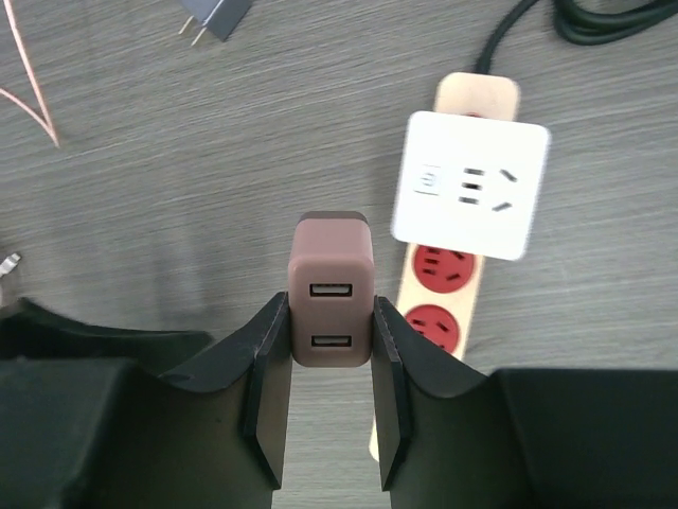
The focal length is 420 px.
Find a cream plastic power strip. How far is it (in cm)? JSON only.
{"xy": [439, 296], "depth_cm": 25.1}
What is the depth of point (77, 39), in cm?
32.1
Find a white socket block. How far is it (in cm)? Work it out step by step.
Pixel: (471, 170)
Endpoints: (401, 172), (537, 195)
Apparent size = √((537 − 401)² + (195 − 172)²) = 138 px
True size ≈ 5.9 cm
Depth = focal length × true size / apparent size = 420 × 5.9 / 138 = 18.0 cm
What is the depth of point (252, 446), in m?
0.066
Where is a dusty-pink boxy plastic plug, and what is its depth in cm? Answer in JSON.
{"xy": [331, 269], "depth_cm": 11.8}
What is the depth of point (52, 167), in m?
0.336
